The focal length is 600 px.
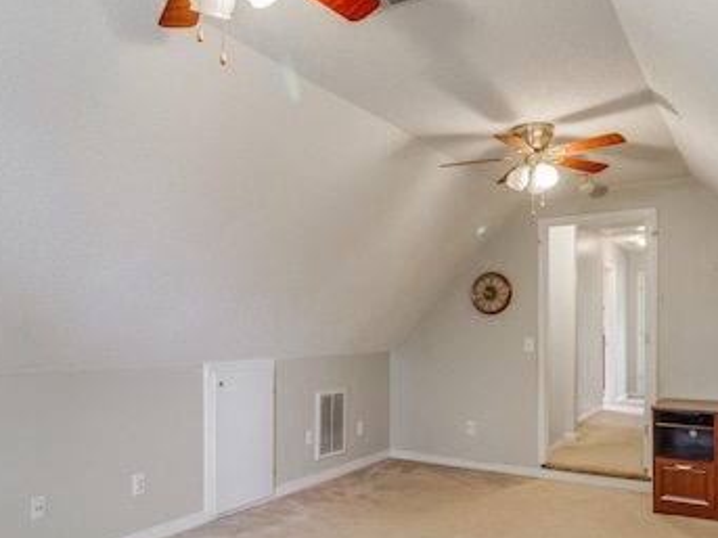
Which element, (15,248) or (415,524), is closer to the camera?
(15,248)

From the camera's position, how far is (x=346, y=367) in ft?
17.4

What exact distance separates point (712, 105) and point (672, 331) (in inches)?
107

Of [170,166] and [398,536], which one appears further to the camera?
[398,536]

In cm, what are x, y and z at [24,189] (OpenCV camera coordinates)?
(-129, -29, 235)

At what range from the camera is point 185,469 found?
12.3 feet

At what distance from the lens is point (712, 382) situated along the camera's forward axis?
452 cm

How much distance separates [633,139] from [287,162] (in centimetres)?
221

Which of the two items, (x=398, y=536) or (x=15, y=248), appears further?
(x=398, y=536)

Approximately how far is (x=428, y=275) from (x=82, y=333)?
2.97 m

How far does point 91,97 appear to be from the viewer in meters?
2.29

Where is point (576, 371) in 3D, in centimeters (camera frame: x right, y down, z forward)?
(245, 118, 673)

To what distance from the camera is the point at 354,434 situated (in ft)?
17.5

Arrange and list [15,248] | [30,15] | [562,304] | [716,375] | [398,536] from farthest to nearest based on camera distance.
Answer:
[562,304] → [716,375] → [398,536] → [15,248] → [30,15]

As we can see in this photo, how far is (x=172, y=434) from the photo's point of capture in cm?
370

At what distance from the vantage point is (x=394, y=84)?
119 inches

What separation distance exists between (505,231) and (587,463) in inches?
85.5

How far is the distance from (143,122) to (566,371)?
17.2ft

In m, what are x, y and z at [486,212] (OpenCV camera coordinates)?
(1.06, -0.44, 5.11)

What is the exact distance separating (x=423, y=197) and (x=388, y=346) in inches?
77.0

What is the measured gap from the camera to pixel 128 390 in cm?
348

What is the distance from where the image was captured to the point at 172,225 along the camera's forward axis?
9.71 ft

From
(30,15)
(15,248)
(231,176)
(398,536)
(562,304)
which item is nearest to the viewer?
(30,15)
